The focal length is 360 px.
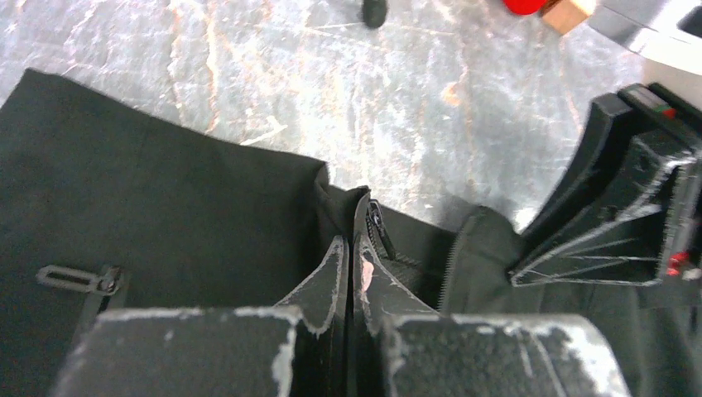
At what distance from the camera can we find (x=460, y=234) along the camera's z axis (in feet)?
0.76

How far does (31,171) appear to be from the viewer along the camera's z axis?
0.558ft

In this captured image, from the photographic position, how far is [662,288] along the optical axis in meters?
0.26

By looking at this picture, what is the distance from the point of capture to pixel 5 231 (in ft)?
0.53

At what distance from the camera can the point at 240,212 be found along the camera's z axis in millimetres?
200

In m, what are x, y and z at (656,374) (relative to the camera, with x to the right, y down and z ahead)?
(0.212, 0.124, 0.252)

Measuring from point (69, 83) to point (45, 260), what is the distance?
91mm

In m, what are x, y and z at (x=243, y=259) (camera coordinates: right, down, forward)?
(-0.062, 0.033, 0.196)

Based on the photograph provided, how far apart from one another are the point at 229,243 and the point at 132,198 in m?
0.05

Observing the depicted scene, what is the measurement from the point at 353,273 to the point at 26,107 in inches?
7.51

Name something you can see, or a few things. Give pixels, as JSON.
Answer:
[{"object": "small metal zip slider", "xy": [384, 239]}]

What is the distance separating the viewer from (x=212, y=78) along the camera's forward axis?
21.5 cm

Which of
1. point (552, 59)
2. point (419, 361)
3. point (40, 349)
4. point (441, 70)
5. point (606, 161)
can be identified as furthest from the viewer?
point (552, 59)

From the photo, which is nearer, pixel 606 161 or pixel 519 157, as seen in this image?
pixel 606 161

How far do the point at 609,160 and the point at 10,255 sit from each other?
0.30 metres

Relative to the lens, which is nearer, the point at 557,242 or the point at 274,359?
the point at 274,359

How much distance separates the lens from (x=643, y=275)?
20.7cm

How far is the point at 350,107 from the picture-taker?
244 mm
